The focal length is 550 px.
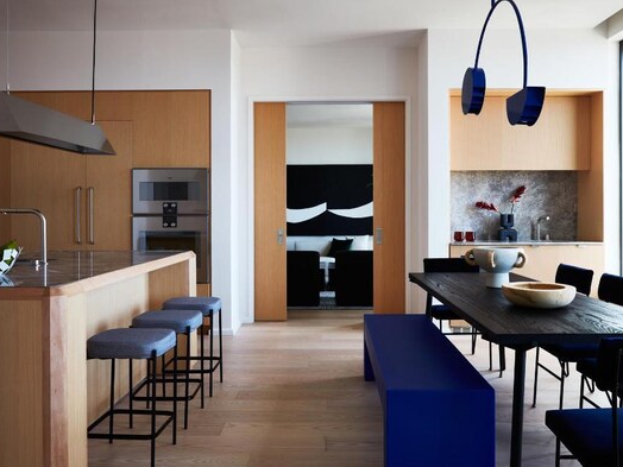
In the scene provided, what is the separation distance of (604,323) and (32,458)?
2186mm

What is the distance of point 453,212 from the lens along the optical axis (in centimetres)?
574

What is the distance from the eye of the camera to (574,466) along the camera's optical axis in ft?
8.03

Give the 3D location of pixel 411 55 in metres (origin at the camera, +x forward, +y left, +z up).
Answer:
(5.70, -1.06, 1.88)

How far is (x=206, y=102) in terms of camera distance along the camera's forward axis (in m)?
5.13

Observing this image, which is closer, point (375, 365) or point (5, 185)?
point (375, 365)

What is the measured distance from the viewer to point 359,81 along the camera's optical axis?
18.6ft

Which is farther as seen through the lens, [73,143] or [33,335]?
[73,143]

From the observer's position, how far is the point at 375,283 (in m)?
5.87

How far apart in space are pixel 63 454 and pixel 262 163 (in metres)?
4.05

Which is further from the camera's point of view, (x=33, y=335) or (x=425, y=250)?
(x=425, y=250)

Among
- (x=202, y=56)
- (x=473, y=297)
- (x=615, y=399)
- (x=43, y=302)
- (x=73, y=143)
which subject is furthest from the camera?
(x=202, y=56)

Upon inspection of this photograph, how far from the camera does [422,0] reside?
14.7 ft

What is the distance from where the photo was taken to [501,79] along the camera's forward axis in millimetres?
5101

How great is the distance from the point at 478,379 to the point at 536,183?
3978 millimetres

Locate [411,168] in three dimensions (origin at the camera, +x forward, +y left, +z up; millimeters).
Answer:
(5728, -1060, 691)

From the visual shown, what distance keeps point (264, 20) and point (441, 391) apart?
12.7ft

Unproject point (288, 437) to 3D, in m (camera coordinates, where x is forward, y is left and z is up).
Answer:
(2.81, 0.12, -1.04)

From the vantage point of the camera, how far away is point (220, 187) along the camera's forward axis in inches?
204

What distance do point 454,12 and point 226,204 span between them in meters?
2.69

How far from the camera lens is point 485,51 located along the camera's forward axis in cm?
513

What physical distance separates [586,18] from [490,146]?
1.40 m

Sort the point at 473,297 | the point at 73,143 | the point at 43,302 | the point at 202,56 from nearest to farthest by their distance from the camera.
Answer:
the point at 43,302, the point at 473,297, the point at 73,143, the point at 202,56
